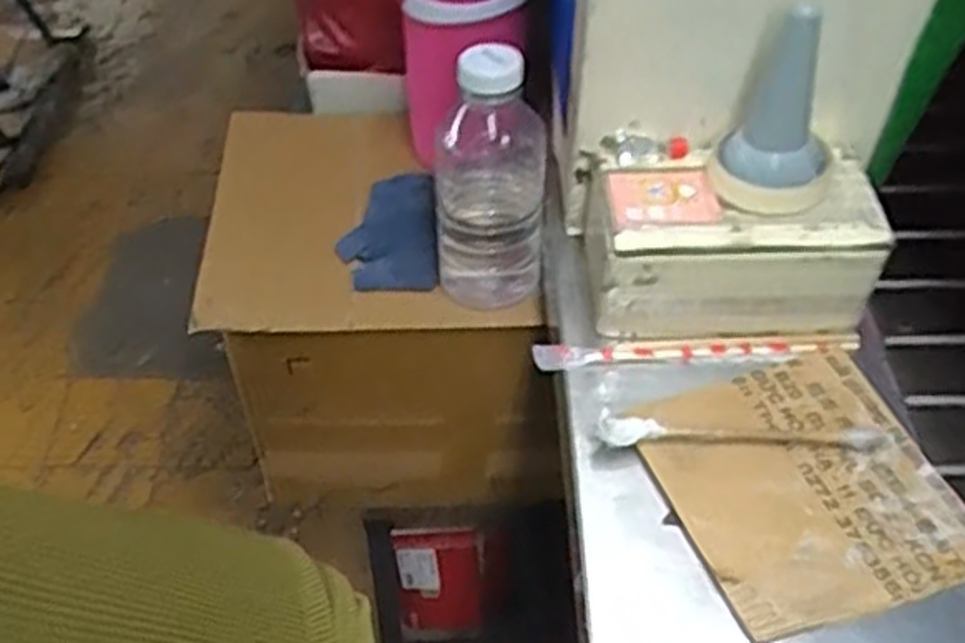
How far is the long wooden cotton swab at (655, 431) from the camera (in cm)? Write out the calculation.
Edge pixels: (597, 431), (885, 444)
Real span ≈ 19.6 cm
Apparent span = sqrt((885 - 597)^2 + (444 - 431)^2) = 288 px
Focal length ≈ 980 px
Distance = focal length * real span / apparent span = 980 * 19.6 / 288 = 66.7 cm
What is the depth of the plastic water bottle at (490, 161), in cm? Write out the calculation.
Edge pixels: (496, 43), (482, 309)
Real span ≈ 23.2 cm
Apparent span = sqrt((496 - 482)^2 + (309 - 43)^2) = 266 px
Distance = focal length * real span / apparent span = 980 * 23.2 / 266 = 85.5 cm
